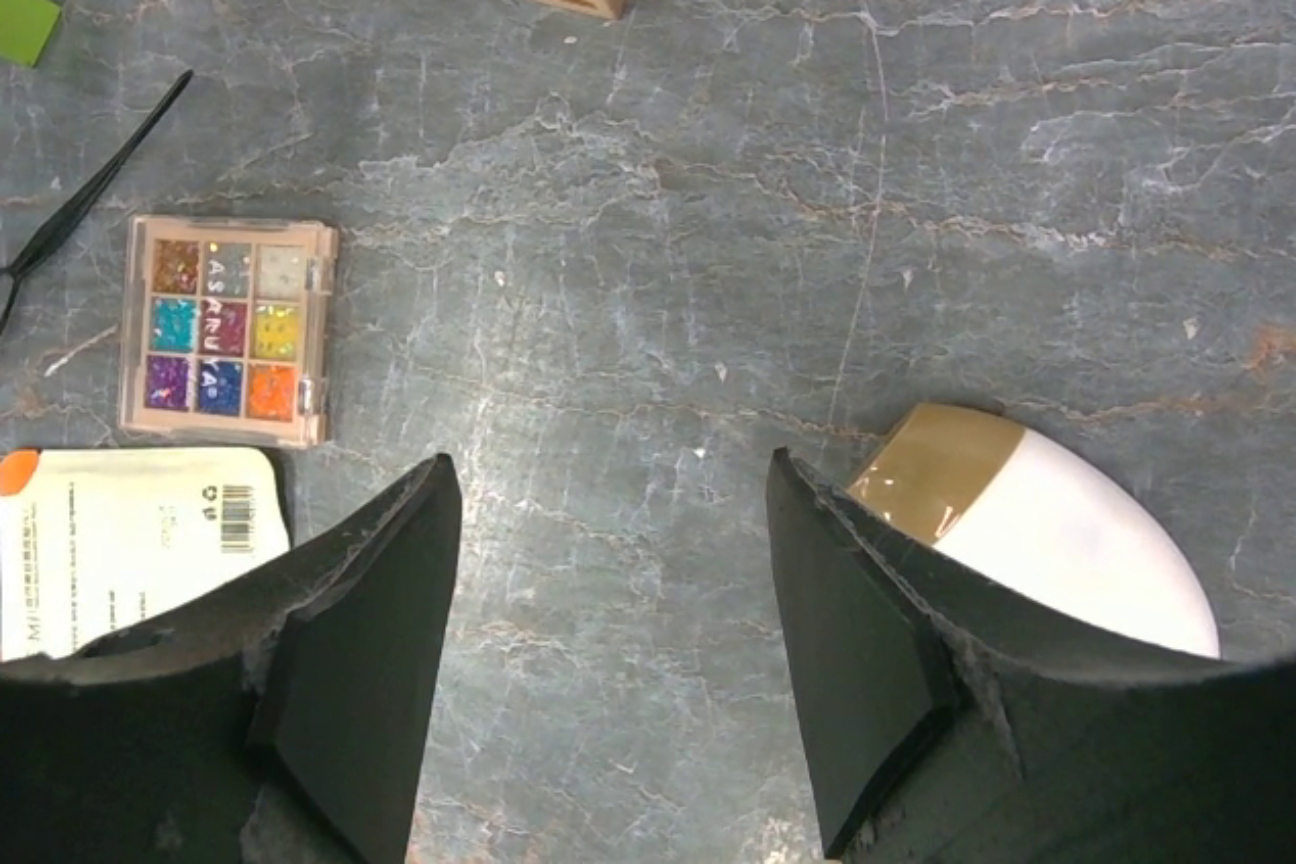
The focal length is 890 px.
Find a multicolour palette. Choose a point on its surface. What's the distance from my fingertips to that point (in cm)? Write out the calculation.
Where the fingertips would meet: pixel (611, 476), depth: about 15.0 cm
Multicolour palette: pixel (225, 276), depth: about 28.5 cm
Forward = object depth - fingertip depth = 28.5 - 15.0 = 13.5 cm
Right of the fingertips: about -12.6 cm
Down from the fingertips: about -4.9 cm
Straight-line distance = sqrt(forward^2 + right^2 + down^2) = sqrt(13.5^2 + (-12.6)^2 + (-4.9)^2) = 19.1 cm
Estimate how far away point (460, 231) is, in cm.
27.3
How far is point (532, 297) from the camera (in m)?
0.27
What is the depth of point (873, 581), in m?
0.09
